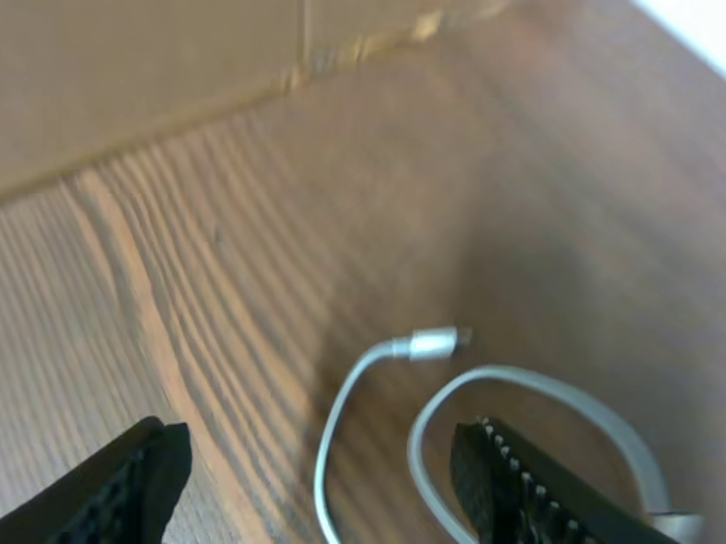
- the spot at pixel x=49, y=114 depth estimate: 8 inches
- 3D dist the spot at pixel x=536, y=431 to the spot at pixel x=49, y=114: 9 inches
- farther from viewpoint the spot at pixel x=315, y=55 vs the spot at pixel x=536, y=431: The spot at pixel x=315, y=55
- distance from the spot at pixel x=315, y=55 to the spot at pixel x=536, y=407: 8 inches
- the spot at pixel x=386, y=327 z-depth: 8 inches
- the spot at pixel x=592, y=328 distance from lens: 9 inches
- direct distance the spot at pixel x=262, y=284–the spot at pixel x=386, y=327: 2 inches
